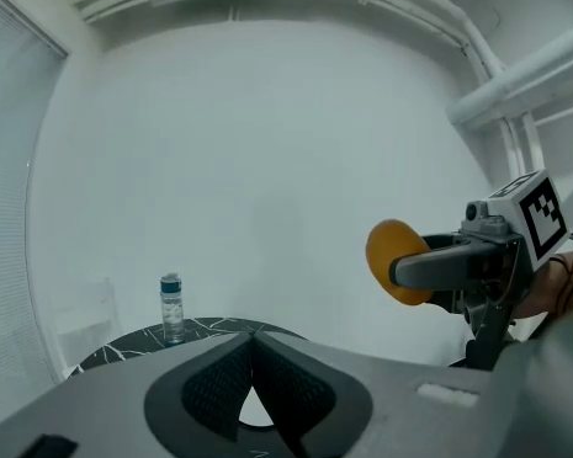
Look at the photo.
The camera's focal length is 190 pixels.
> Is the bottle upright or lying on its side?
The bottle is upright.
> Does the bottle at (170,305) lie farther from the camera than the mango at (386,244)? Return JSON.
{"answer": true}
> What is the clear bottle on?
It is on a black table with a pattern of white lines.
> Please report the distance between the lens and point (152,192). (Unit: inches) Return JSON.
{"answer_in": 32.3}
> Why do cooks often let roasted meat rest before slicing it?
Resting helps the meat keep more of its juices when it is cut.
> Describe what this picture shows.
A hand-held gripper with a black-and-white square marker holds a rounded orange-yellow object on the right, with a bottle on a dark table and a plain pale wall behind.
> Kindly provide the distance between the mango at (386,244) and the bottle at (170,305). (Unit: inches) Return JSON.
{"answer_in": 24.7}
